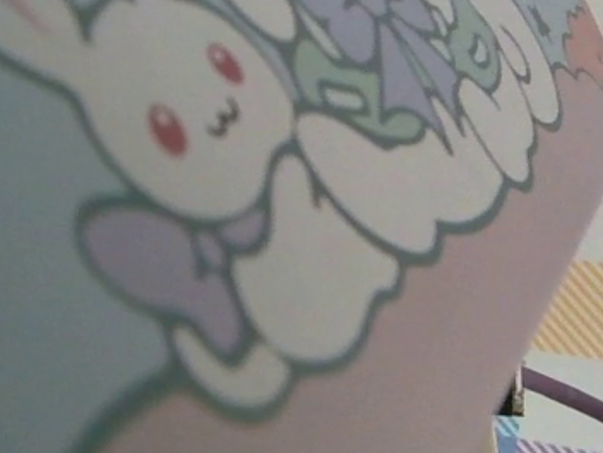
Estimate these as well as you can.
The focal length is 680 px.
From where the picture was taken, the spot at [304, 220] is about 0.061 m away.
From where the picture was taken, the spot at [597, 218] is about 0.614 m away.
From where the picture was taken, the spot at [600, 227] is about 0.614 m away.
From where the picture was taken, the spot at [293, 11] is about 0.071 m away.
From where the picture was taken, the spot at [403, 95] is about 0.079 m away.
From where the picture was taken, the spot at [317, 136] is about 0.067 m away.
